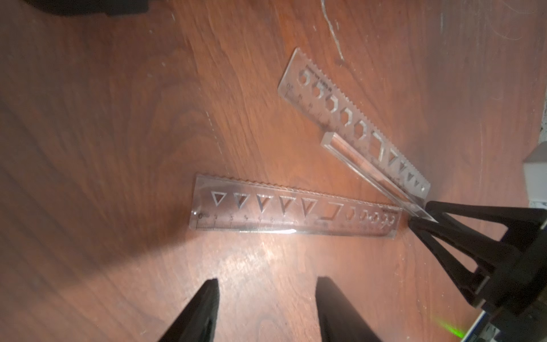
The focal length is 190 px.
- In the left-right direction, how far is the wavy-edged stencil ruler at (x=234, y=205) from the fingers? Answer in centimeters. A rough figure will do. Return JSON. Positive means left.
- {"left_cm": 2}
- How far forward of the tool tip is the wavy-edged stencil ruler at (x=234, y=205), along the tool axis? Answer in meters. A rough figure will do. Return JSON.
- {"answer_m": 0.04}
